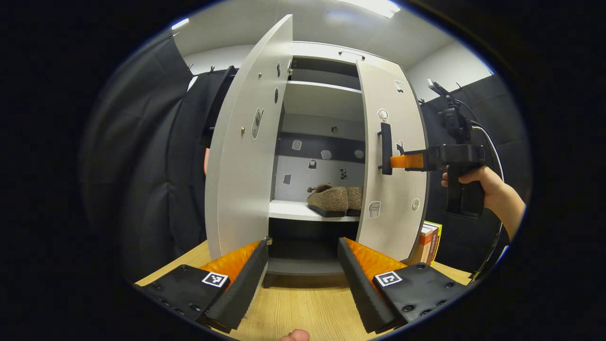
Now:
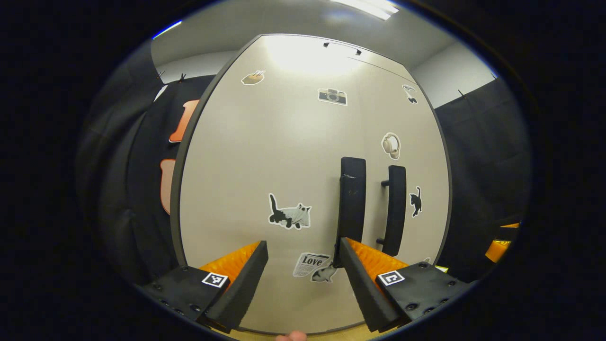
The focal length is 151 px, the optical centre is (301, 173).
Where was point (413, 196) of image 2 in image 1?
[400, 145]
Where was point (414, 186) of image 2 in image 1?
[401, 140]
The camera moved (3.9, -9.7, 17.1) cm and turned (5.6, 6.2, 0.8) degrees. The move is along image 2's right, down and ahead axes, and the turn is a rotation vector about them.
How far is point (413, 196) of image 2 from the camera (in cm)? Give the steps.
Same point in image 1: (400, 145)
Lens distortion: too large to triangulate
Estimated depth ~ 20.5 cm
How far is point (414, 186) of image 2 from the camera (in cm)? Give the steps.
Same point in image 1: (401, 140)
Lens distortion: too large to triangulate
Estimated depth ~ 21.0 cm
